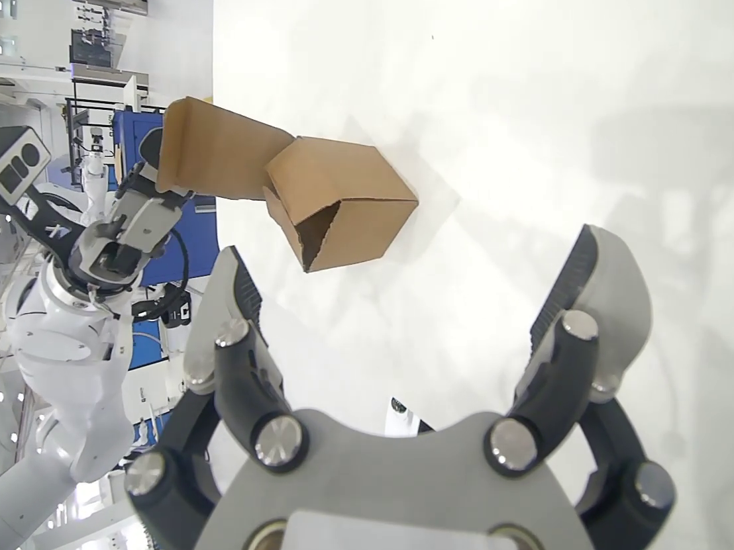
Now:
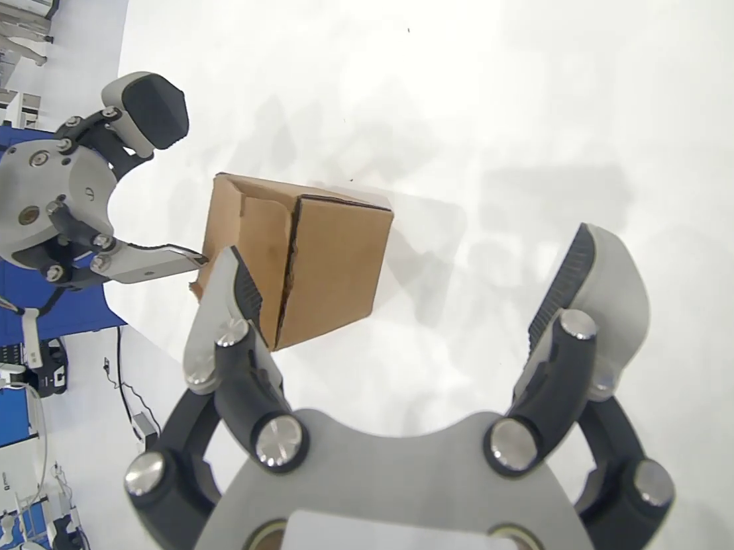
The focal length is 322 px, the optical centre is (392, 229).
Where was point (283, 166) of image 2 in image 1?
hidden
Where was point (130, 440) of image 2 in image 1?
hidden
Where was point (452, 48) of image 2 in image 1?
[463, 50]
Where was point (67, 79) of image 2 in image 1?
[169, 57]
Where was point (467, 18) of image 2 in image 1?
[475, 22]
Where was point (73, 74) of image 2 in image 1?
[173, 53]
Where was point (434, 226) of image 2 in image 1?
[447, 201]
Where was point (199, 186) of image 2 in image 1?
hidden
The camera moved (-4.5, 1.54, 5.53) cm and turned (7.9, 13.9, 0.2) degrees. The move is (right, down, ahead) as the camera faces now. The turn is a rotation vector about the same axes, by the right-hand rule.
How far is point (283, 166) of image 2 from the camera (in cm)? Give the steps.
Match in image 1: hidden, so can't triangulate
Depth by eye ≈ 27.7 cm
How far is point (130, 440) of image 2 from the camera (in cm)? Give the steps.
Match in image 1: hidden, so can't triangulate
Depth by eye ≈ 222.0 cm
